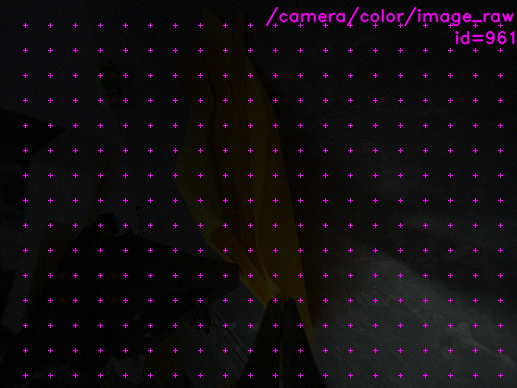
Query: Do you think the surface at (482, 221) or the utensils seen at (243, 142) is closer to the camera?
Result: surface at (482, 221)
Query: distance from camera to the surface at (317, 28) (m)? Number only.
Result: 0.094
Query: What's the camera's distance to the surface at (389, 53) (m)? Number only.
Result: 0.074
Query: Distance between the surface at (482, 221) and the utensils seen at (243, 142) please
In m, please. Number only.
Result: 0.128
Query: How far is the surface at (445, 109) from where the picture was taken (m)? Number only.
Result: 0.066
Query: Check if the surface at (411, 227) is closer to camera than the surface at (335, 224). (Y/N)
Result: Y
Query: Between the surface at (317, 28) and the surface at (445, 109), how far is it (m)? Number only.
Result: 0.063
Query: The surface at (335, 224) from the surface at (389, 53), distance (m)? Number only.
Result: 0.077
